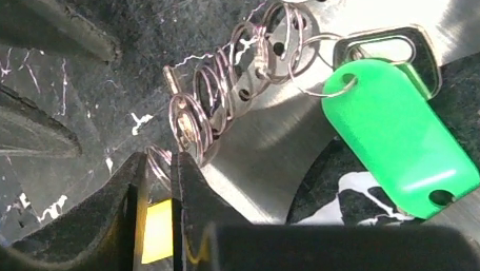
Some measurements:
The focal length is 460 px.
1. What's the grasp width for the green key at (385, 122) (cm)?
Something like 2.2 cm.
